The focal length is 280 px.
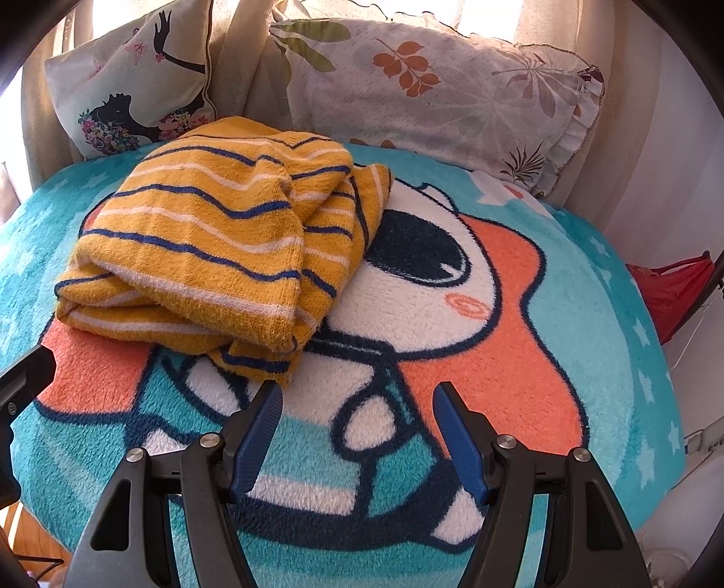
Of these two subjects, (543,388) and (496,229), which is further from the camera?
(496,229)

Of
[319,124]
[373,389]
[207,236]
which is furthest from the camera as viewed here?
[319,124]

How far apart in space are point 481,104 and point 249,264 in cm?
35.6

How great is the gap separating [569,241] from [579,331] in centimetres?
14.4

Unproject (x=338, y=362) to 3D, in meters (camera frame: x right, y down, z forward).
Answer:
(-0.010, 0.028, 0.152)

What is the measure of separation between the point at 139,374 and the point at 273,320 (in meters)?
0.10

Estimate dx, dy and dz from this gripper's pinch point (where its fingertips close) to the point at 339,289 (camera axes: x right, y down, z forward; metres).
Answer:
(-0.011, -0.048, 0.016)

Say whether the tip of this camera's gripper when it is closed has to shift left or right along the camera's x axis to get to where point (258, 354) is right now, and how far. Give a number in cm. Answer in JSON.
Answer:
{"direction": "left", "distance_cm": 4.9}

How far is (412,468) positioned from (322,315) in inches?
3.53

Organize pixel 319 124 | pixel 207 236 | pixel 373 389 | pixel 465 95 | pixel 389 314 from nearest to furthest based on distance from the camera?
pixel 207 236 → pixel 373 389 → pixel 389 314 → pixel 465 95 → pixel 319 124

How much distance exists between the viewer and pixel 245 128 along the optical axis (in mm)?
224

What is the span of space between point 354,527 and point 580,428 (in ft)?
0.56

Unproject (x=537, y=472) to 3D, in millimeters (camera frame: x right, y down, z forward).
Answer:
(55, 49, 61)

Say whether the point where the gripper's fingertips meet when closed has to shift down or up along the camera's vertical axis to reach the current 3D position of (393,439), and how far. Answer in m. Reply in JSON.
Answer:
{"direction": "down", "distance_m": 0.029}

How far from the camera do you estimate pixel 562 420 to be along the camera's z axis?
0.475 ft

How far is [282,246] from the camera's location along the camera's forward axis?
0.13m

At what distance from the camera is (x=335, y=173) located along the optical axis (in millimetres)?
170

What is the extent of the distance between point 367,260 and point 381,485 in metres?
0.15

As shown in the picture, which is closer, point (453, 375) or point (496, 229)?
point (453, 375)

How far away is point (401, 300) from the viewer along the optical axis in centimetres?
18.6

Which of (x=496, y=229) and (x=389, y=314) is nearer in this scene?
(x=389, y=314)

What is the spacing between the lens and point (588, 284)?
0.23 metres

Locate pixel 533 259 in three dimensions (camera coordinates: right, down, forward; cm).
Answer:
(18.4, -5.4, 24.5)

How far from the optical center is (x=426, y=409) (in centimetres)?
14.3

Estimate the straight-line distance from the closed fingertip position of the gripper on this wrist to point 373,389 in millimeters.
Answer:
18

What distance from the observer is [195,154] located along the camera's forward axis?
0.14 metres

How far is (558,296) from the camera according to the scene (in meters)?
0.22
